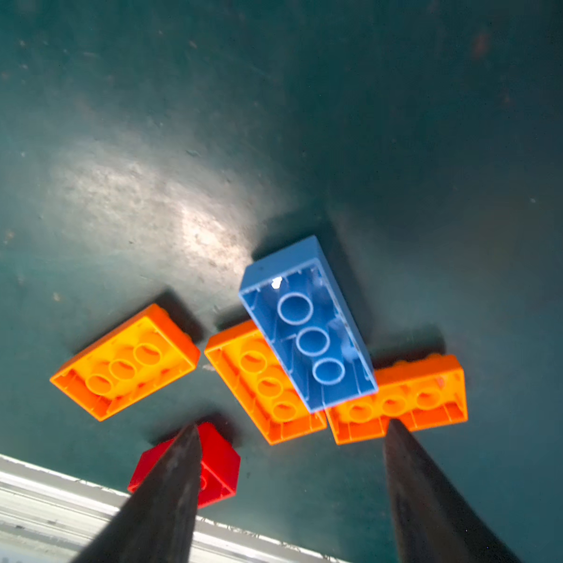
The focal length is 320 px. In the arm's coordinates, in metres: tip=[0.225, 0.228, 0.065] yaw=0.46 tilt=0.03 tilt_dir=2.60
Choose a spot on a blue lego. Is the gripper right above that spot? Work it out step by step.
Blue lego: at (291, 298)
Going straight down, the gripper lands at: (285, 364)
Offset right in the image ≈ 0.002 m
Offset up in the image ≈ 0.025 m
Image right, in the arm's axes = (cos(yaw), sin(yaw)) = (cos(0.46), sin(0.46)) = (0.896, 0.444)
Image up, in the arm's axes = (-sin(yaw), cos(yaw)) = (-0.444, 0.896)
Move = offset right × image right + offset up × image up = 0.002 × (0.896, 0.444) + 0.025 × (-0.444, 0.896) = (-0.009, 0.023) m
New position = tip + move = (0.225, 0.228) + (-0.009, 0.023) = (0.216, 0.251) m
Distance to move = √((-0.009)² + 0.023²) = 0.025 m
Lined up (within 0.02 m)? 0.025 ≥ 0.02, so no
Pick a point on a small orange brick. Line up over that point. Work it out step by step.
Small orange brick: at (420, 395)
Going straight down, the gripper lands at: (285, 364)
Offset right in the image ≈ 0.066 m
Offset up in the image ≈ -0.032 m
Image right, in the arm's axes = (cos(yaw), sin(yaw)) = (cos(0.46), sin(0.46)) = (0.896, 0.444)
Image up, in the arm's axes = (-sin(yaw), cos(yaw)) = (-0.444, 0.896)
Move = offset right × image right + offset up × image up = 0.066 × (0.896, 0.444) + (-0.032) × (-0.444, 0.896) = (0.073, 0.001) m
New position = tip + move = (0.225, 0.228) + (0.073, 0.001) = (0.298, 0.229) m
Distance to move = √(0.073² + 0.001²) = 0.073 m
Lined up already (within 0.02 m)? 0.073 ≥ 0.02, so no
